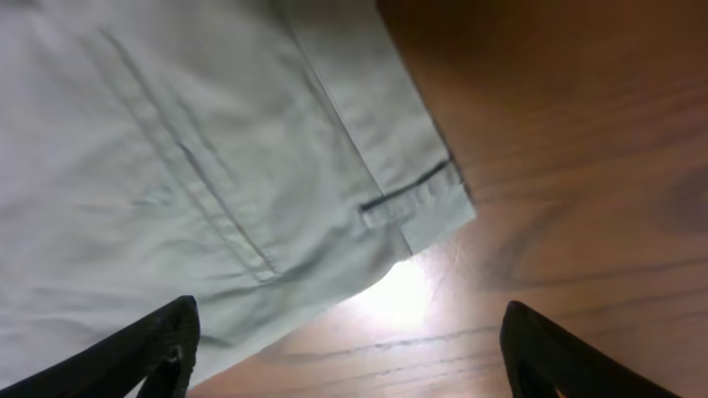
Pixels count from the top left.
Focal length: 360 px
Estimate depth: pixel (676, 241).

It's 18.6 centimetres away.

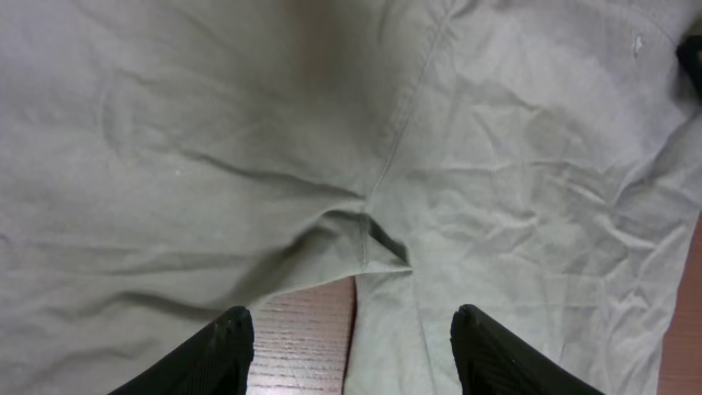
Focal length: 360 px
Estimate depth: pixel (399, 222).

It's 23.7 centimetres away.

